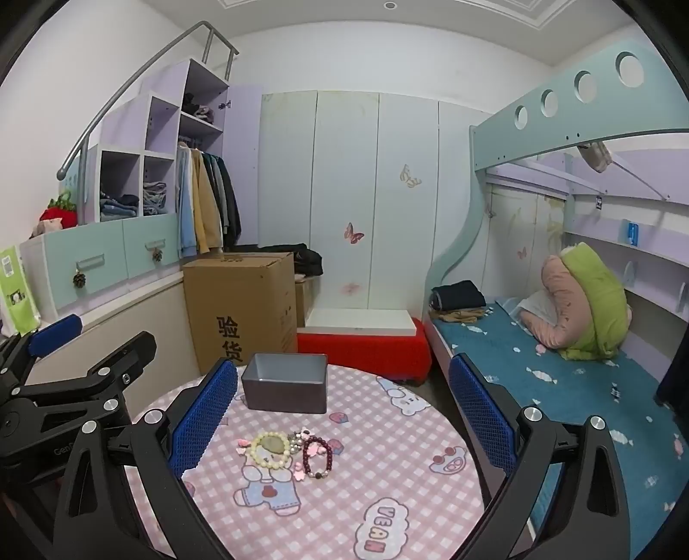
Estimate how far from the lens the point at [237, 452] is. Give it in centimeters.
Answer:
It's roughly 32.2 centimeters from the lens.
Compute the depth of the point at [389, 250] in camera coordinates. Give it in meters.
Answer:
Depth: 1.695 meters.
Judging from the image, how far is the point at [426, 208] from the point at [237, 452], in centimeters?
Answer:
They're about 164.4 centimeters apart.
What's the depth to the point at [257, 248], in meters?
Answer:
The depth is 1.657 meters.
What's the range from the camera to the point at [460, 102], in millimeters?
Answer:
About 1369 millimeters from the camera.
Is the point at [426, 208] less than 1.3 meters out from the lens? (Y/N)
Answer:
N
